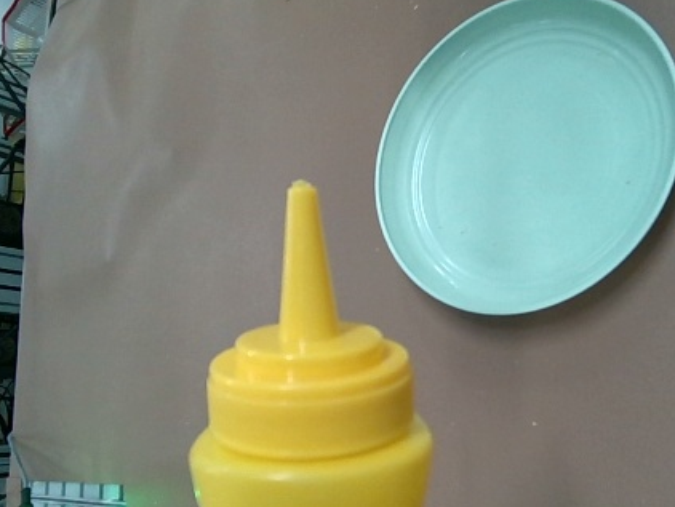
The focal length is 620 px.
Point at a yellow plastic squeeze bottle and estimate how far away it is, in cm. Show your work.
Location: (311, 458)
Edges: (210, 414), (429, 454)
Size in pixels = √((429 - 210)² + (454 - 414)²) = 223 px
Physical size ≈ 3.5 cm
Depth = focal length × physical size / size in pixels = 620 × 3.5 / 223 = 9.7 cm
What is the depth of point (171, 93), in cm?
66.0
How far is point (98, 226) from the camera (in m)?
0.714
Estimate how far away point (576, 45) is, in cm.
37.3
